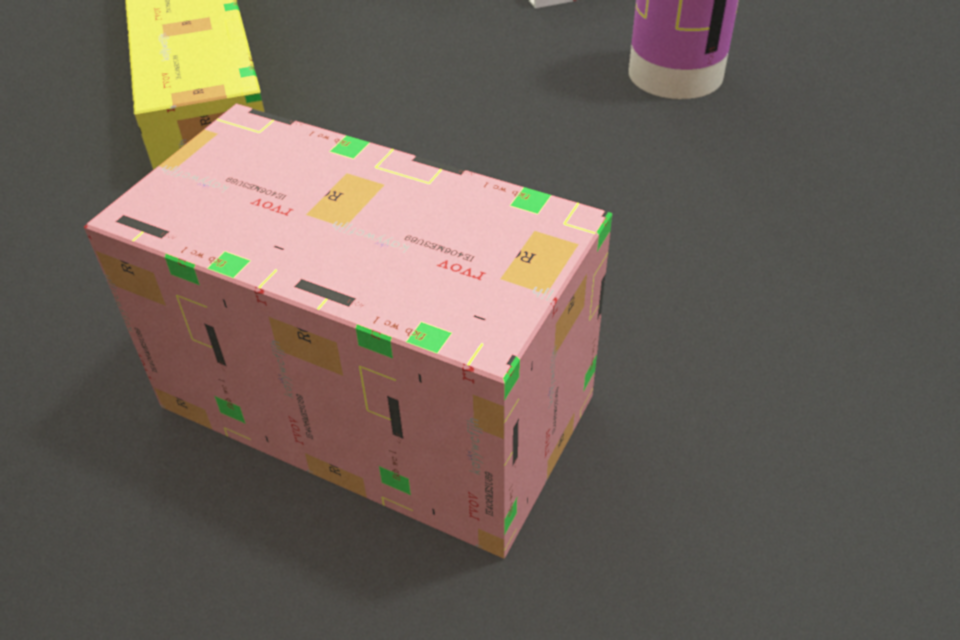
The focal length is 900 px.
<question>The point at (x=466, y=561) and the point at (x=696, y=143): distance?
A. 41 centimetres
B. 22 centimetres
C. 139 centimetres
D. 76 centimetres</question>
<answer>B</answer>
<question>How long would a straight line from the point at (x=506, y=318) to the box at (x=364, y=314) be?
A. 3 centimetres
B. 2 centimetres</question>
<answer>A</answer>
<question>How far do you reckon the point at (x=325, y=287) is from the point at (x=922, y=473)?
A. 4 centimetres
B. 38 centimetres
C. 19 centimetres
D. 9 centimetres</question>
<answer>C</answer>
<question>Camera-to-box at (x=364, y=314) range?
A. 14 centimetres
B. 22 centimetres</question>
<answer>B</answer>
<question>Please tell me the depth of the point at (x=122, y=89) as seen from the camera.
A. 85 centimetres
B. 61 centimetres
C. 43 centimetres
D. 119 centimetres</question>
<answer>C</answer>
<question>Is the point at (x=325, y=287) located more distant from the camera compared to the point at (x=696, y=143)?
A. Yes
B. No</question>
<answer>B</answer>
